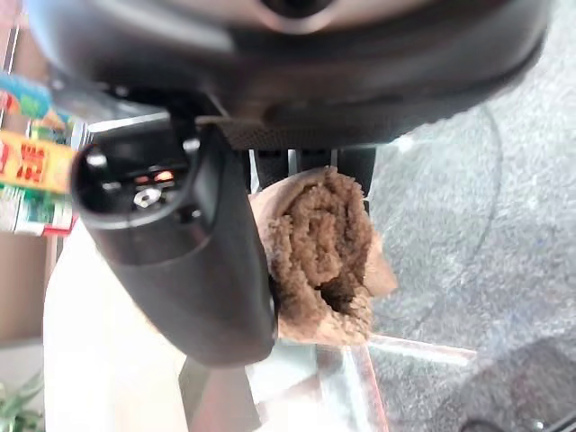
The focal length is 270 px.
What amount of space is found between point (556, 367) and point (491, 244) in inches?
7.39

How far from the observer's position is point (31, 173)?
1.240ft

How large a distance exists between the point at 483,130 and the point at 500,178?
8.4 centimetres

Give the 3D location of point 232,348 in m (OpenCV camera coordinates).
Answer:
(-0.018, 0.040, 0.089)

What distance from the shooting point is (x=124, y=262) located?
0.061 metres

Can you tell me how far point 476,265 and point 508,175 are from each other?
0.153 meters

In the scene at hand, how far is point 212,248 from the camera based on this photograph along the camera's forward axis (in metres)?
0.065

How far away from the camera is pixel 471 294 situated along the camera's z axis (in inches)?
17.92

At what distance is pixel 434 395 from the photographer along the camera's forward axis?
473 mm

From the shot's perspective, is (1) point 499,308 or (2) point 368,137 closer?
(2) point 368,137

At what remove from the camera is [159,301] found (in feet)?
0.231

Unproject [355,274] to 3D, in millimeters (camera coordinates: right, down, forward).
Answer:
(28, 21, 112)

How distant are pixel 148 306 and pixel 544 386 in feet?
1.795

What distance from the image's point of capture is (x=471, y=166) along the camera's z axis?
465 mm

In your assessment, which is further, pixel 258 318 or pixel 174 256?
pixel 258 318

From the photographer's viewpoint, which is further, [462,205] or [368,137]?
[462,205]

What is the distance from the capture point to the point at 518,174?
16.55 inches
